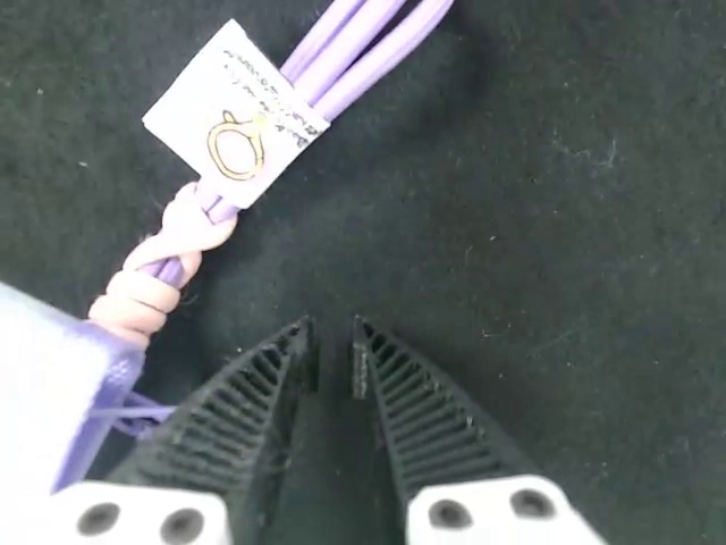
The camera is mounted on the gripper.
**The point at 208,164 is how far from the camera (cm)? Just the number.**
11.5

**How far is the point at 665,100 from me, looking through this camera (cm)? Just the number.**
15.5

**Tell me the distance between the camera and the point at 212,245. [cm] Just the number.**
12.9

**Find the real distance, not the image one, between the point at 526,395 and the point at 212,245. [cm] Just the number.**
9.8

